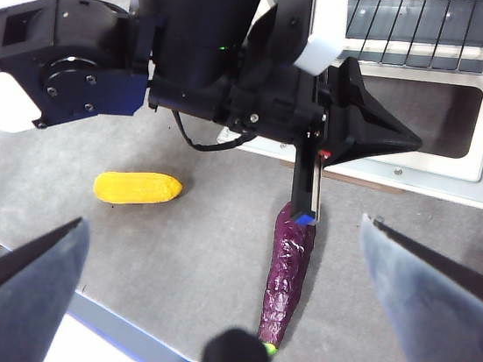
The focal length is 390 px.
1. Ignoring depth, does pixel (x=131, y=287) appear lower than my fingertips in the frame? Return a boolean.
True
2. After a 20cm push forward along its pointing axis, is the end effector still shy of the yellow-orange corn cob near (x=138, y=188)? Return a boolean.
True
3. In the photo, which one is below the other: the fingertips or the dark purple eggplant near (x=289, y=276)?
The dark purple eggplant near (x=289, y=276)
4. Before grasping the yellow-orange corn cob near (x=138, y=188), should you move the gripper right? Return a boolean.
False
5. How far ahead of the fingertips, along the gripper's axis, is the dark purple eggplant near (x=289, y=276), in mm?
201mm
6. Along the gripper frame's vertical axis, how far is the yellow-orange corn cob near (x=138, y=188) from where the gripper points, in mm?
Down by 158mm
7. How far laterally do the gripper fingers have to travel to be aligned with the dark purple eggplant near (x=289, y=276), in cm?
Right by 5.8cm
